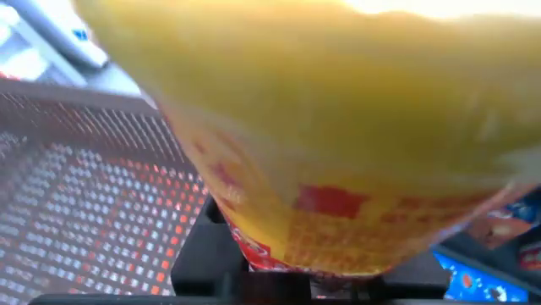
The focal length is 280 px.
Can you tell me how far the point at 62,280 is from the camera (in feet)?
0.88

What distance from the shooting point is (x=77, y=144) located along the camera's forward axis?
33.2cm

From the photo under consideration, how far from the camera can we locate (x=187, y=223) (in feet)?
0.92

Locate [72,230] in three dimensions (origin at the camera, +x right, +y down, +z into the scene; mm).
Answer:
(-211, 78, 291)

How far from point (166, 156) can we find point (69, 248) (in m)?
0.14

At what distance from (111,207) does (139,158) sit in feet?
0.20

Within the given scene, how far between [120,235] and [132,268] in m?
0.04

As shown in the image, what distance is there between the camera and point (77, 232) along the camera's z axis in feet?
0.95

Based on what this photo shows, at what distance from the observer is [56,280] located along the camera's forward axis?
0.27 meters

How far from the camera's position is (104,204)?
30.0cm

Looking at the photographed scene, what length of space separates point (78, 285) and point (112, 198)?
0.09m

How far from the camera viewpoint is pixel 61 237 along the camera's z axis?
289mm

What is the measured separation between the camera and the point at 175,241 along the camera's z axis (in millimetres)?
275

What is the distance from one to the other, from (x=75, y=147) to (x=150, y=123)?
13.5 centimetres

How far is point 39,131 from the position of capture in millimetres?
336

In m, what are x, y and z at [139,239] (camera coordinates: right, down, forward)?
(-0.133, 0.084, 0.279)

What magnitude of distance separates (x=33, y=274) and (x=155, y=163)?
0.16 meters

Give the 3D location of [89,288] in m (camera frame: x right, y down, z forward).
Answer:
(-0.174, 0.127, 0.263)
